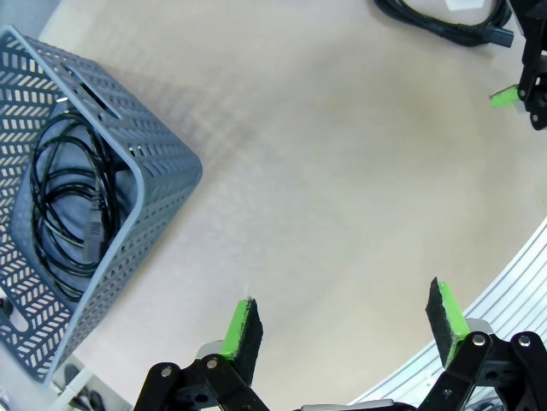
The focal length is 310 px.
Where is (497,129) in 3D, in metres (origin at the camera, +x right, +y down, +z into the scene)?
(0.217, -0.078, 0.241)

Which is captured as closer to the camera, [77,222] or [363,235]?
[363,235]

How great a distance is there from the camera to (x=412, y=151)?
259mm

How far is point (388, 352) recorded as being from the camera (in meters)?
0.31

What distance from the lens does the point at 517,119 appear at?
9.25 inches

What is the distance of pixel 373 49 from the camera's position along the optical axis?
9.56 inches

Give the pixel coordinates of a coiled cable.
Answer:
[72,205]

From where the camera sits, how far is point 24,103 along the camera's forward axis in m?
0.24

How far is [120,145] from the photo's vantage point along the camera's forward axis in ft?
0.52

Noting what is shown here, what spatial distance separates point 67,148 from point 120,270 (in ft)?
0.57

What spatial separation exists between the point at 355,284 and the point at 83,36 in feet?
1.33

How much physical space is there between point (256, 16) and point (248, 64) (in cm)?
4.9

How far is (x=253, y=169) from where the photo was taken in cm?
28.0

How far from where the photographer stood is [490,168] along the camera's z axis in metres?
0.25

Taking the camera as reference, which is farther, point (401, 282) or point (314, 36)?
point (401, 282)

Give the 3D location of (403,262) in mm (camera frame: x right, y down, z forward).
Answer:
(125, 51, 282)

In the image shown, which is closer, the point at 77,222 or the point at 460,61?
the point at 460,61

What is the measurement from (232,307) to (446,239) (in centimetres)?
23.0
